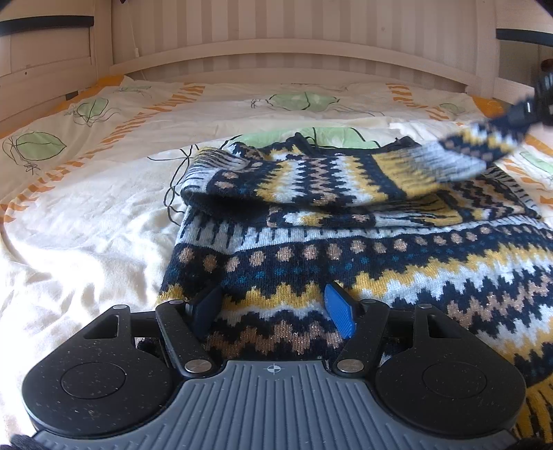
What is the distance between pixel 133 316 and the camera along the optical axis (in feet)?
0.276

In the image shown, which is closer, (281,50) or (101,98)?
(101,98)

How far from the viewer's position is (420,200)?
20.1 cm

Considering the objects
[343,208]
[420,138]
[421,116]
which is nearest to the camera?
[343,208]

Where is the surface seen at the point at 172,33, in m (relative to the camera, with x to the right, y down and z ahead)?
(-0.460, -0.905, 0.859)

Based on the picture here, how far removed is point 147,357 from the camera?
2.36 inches

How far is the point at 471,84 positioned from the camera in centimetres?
82.4

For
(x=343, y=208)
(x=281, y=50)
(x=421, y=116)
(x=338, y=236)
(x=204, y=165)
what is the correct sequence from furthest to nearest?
(x=281, y=50) > (x=421, y=116) > (x=204, y=165) > (x=343, y=208) > (x=338, y=236)

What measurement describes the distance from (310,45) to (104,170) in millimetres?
975

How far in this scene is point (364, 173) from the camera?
0.234 metres

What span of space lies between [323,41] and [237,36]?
37.2cm

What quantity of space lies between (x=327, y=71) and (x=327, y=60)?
0.174ft

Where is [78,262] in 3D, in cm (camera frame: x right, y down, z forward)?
(-14.6, 2.4, 15.1)

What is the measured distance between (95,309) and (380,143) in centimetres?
39.9

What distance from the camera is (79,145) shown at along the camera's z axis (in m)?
0.475

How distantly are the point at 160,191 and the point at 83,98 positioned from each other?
2.785ft

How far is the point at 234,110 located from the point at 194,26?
0.711m

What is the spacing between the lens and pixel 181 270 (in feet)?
0.463

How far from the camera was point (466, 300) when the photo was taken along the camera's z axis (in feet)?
0.375

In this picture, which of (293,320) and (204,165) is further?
(204,165)

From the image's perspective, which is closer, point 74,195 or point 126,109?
point 74,195

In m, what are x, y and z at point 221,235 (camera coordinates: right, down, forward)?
(-0.035, 0.003, 0.171)

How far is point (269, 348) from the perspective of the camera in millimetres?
104
